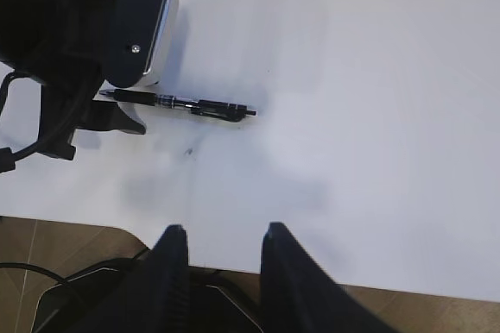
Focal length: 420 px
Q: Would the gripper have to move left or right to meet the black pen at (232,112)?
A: Right.
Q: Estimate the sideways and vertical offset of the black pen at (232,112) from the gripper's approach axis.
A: Right 15 mm / down 53 mm.
